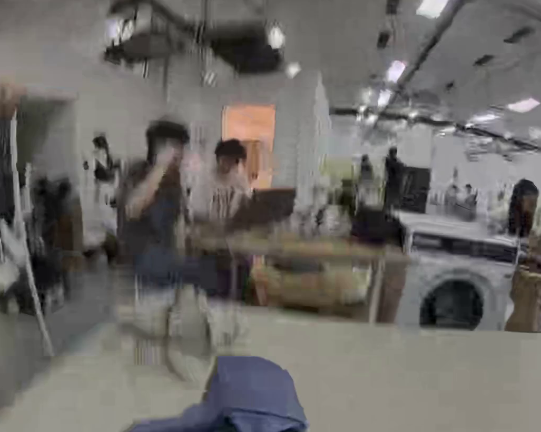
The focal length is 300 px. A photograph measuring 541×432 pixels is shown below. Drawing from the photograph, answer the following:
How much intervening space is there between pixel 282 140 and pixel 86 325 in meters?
5.158

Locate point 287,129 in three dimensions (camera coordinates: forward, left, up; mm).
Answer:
(6166, -357, 1821)

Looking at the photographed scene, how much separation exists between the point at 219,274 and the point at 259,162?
505.0 cm

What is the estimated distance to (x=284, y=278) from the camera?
6.378 feet

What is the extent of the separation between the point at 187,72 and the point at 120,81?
142.8cm

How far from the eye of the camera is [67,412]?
47.6 centimetres

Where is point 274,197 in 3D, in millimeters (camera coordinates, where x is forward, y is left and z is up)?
(1640, -23, 102)

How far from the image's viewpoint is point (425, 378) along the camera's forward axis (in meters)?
0.685

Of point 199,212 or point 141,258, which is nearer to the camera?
point 141,258

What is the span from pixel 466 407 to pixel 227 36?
18.367 ft

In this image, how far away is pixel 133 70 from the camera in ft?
17.516

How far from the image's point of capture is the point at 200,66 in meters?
5.711

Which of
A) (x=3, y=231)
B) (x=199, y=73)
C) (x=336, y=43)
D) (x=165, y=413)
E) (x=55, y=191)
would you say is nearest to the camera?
(x=165, y=413)

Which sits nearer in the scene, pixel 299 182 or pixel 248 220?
pixel 248 220

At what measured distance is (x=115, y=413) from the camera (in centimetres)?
50.3

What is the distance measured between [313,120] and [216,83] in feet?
7.222

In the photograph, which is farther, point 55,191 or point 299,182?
point 299,182

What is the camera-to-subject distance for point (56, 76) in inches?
138.05

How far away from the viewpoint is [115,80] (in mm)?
4694

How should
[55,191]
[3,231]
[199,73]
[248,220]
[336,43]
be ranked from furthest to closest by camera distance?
[336,43]
[199,73]
[55,191]
[3,231]
[248,220]

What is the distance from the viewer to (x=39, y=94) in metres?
3.282

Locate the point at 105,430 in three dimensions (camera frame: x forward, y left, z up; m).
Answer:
(0.445, 0.350, -0.431)

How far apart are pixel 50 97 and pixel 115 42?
6.313ft
